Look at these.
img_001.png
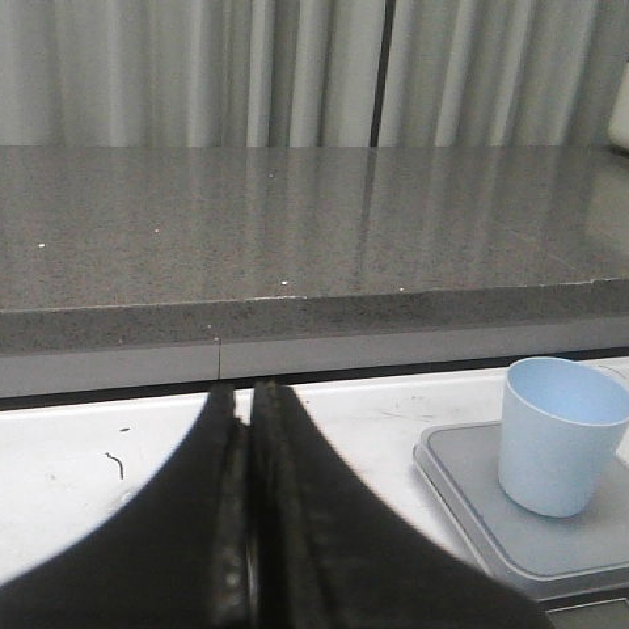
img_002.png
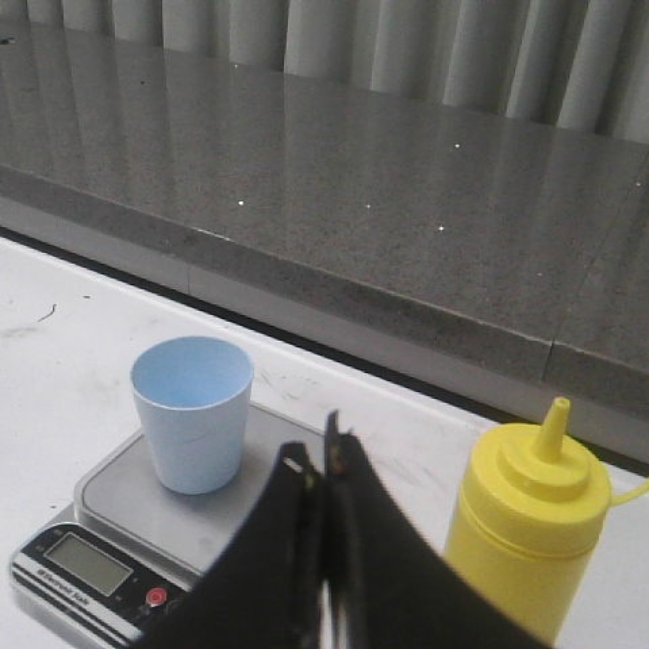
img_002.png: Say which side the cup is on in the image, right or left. left
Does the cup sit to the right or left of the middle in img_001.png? right
